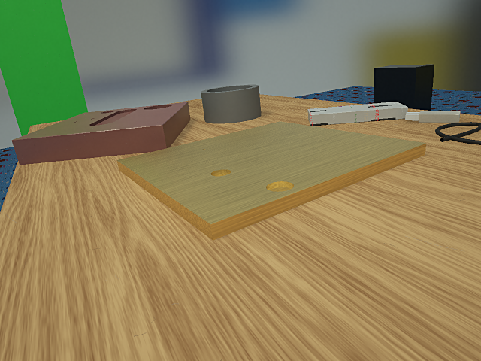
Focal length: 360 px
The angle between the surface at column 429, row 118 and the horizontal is 89°.
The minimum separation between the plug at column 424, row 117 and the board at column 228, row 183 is 10.7 centimetres.
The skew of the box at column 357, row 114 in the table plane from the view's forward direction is 82°.
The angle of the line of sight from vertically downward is 70°.
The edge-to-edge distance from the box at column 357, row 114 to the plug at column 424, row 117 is 1.1 centimetres.
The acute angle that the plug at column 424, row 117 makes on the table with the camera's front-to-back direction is 56°.
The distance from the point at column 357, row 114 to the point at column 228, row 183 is 27.0 centimetres.
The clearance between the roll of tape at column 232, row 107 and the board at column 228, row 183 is 9.9 centimetres.
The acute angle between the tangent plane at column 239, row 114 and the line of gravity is 0°.
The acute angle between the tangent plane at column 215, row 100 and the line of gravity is 0°.
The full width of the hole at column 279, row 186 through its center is 2.0 centimetres.
